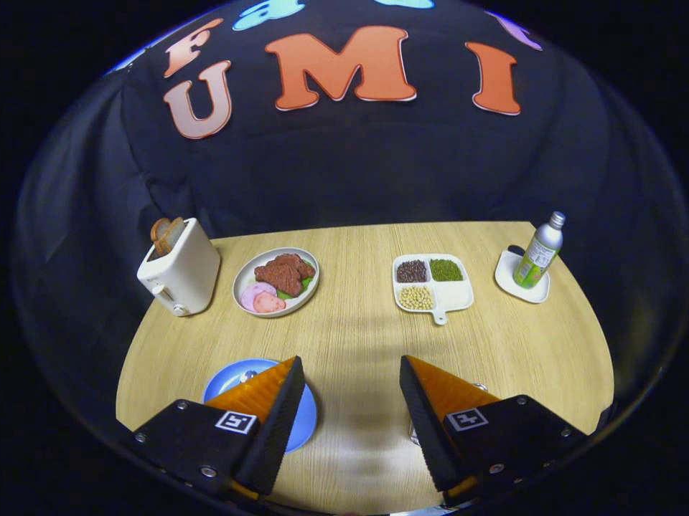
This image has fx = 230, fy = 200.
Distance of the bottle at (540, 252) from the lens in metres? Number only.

0.320

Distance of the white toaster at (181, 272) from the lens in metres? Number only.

0.396

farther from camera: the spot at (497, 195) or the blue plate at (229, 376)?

spot at (497, 195)

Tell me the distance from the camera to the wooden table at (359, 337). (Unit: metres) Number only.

0.384

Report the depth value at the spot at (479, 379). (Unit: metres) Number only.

0.275

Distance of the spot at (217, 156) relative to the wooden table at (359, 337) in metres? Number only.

0.717

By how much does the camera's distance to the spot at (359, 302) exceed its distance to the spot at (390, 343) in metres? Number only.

0.085

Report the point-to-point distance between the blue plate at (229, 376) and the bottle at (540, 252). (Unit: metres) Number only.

0.604

